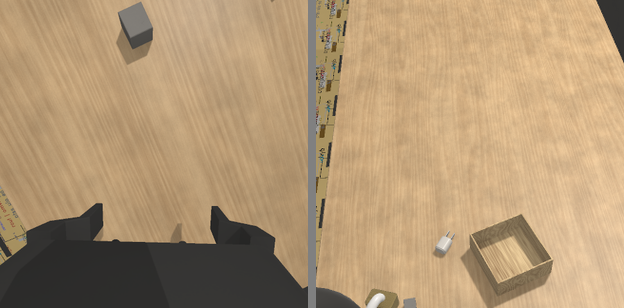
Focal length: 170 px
The surface at (x=177, y=121) vs the block at (x=136, y=25), which is nearer the lens? Reply in plain English. Answer: It looks like the block at (x=136, y=25) is nearer.
Guess how far the surface at (x=45, y=59) is from the lens. Reply in plain English. Answer: Looks like 17.7 centimeters.
Estimate, in the real 3D scene, the distance from the surface at (x=177, y=121) to the surface at (x=244, y=175). Reply in plain English. Answer: About 10.3 centimeters, straight-line.
Looking at this photo, what's the depth of the surface at (x=107, y=47)? Reply in plain English. Answer: 17.6 centimeters, roughly.
Please verify whether the lens is less than 14 centimeters from the surface at (x=143, y=113). Answer: No
From the camera, how far is the surface at (x=155, y=78)? Reply in plain English. Answer: Maybe 18.1 centimeters.
distance camera the surface at (x=244, y=175)
Reply in plain English. Answer: The depth is 19.7 centimeters.
